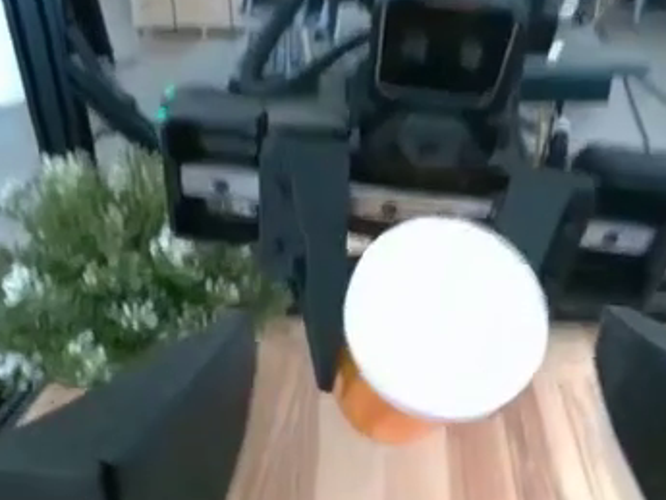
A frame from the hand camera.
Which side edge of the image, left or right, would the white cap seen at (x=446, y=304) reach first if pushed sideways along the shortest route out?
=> right
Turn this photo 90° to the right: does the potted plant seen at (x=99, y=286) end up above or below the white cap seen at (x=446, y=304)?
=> above
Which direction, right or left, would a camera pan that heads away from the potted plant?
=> right
